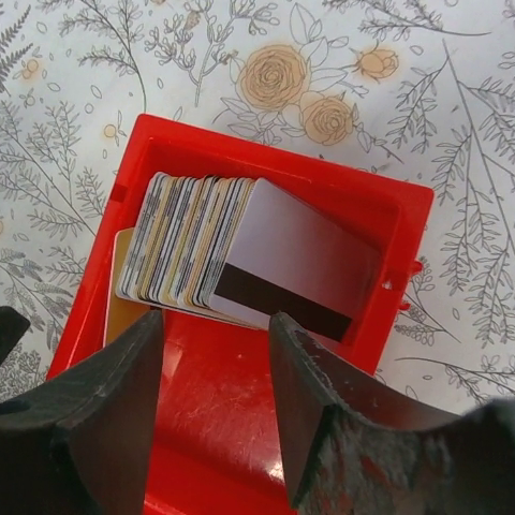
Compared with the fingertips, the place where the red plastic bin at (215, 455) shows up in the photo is lower.
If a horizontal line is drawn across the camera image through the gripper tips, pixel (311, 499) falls below it.
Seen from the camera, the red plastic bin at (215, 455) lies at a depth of 24.6 centimetres.
